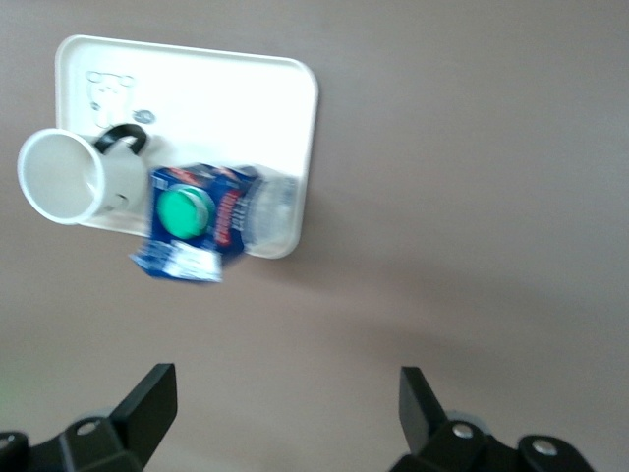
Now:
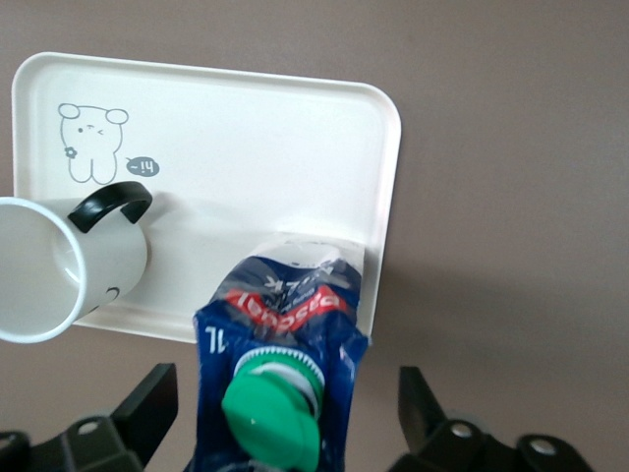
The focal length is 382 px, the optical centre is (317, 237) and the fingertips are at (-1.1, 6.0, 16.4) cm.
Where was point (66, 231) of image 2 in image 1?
[91, 151]
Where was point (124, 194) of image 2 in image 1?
[128, 132]
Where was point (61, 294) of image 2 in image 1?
[83, 198]
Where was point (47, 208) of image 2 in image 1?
[80, 137]
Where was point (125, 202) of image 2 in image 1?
[129, 137]
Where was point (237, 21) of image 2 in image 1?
[207, 13]
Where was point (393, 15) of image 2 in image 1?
[313, 9]
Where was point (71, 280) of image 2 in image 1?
[90, 191]
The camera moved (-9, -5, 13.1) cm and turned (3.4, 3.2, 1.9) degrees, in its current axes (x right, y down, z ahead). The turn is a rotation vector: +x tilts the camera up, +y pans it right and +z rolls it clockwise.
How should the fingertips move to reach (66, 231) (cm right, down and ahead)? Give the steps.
Same point in image 1: (91, 151)
Lens distortion: small
Corrected for the turn = (91, 151) rotated by (-3.4, -3.2, -1.9) degrees = (61, 180)
Shift in y = 180 - 231 = -51 px
Pixels from centre = 180 - 237 = -57 px
Depth = (focal length × move down - pixels from centre × move ahead) / shift = (382 × (-5) - (-57) × 13.1) / (-51) = (-1910 - (-746.7)) / (-51) = -1163.3 / (-51) = 22.8 cm
Right of the camera ≈ -15.2 cm
Down from the camera ≈ -0.4 cm
Offset = (right, down, depth) - fingertips = (-15.2, -0.4, 22.8) - (-1.1, 6.0, 16.4) = (-14.1, -6.4, 6.4) cm
Between the fingers? no
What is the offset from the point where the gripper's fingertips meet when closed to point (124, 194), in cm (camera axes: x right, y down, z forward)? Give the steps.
Same point in image 1: (128, 132)
Lens distortion: small
Corrected for the turn = (128, 132) rotated by (-3.4, -3.2, -1.9) degrees = (100, 160)
Shift in y = 160 - 194 = -34 px
Pixels from centre = 160 - 237 = -77 px
Depth = (focal length × move down - pixels from centre × move ahead) / shift = (382 × (-5) - (-77) × 13.1) / (-34) = (-1910 - (-1008.7)) / (-34) = -901.3 / (-34) = 26.5 cm
Right of the camera = (x - centre x) × depth / focal length = (124 - 317) × 26.5 / 382 = -13.4 cm
Down from the camera = (y - centre y) × depth / focal length = (194 - 237) × 26.5 / 382 = -3.0 cm
Offset = (right, down, depth) - fingertips = (-13.4, -3.0, 26.5) - (-1.1, 6.0, 16.4) = (-12.3, -9.0, 10.1) cm
Between the fingers? no
